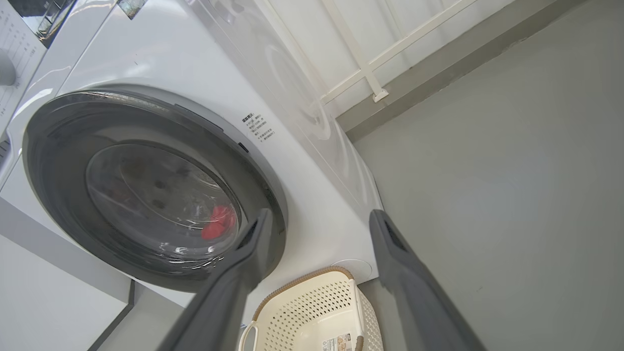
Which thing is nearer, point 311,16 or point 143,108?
point 143,108

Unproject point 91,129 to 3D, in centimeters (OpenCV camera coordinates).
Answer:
(-32.9, -6.8, 35.4)

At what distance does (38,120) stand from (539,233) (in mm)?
850

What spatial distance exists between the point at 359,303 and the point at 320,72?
96.0cm

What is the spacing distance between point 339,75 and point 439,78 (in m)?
0.411

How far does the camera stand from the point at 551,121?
58.3cm

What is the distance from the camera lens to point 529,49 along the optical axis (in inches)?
32.01

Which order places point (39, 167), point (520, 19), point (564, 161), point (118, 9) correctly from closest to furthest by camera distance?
point (118, 9) < point (39, 167) < point (564, 161) < point (520, 19)

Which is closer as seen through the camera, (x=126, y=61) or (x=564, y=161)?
(x=126, y=61)

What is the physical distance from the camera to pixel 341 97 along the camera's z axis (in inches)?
46.05

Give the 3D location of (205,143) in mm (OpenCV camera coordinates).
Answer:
(-148, -44, 340)

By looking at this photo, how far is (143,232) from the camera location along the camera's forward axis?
21.33 inches

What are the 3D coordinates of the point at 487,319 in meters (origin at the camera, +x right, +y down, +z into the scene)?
(0.302, 0.248, 0.411)

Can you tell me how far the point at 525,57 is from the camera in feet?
2.616

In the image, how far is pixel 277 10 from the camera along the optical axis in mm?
969

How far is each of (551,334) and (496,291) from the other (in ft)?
0.307

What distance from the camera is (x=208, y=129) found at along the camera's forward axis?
0.331 m

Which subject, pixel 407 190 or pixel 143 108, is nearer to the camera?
pixel 143 108

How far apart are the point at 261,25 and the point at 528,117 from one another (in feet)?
2.363

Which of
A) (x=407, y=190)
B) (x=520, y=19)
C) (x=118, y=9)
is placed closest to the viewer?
(x=118, y=9)

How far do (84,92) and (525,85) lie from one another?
1.036 meters

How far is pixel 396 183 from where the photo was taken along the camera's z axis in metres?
0.786

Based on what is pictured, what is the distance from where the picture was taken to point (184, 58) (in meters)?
0.321
